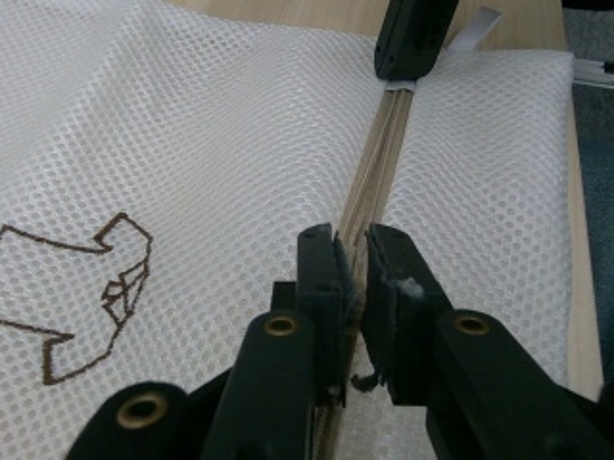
What's the 3D distance the beige zipper @ column 380, row 163 to the surface at column 607, row 340? Reply in plain English.
Answer: In the real scene, the beige zipper @ column 380, row 163 and the surface at column 607, row 340 are separated by 0.146 m, point to point.
the depth at the beige zipper @ column 380, row 163? Reply in plain English.
Answer: The camera is separated from the beige zipper @ column 380, row 163 by 0.172 m.
Which one is less deep in the scene, the surface at column 39, row 41 or the surface at column 459, row 129? Reply in plain English.
Answer: Between the surface at column 39, row 41 and the surface at column 459, row 129, the one that comes first in depth is the surface at column 459, row 129.
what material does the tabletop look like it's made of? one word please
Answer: wood
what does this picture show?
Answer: black gripper fingers over the beige zipper of a white mesh bag, with another black tool at the far end.
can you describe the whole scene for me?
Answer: a white mesh bag with a beige zipper is lying on a light wooden surface, with a brown outline design on its left side. a black gripper in the foreground is positioned over the zipper, and another black gripper-like tool is at the zipper's far end.
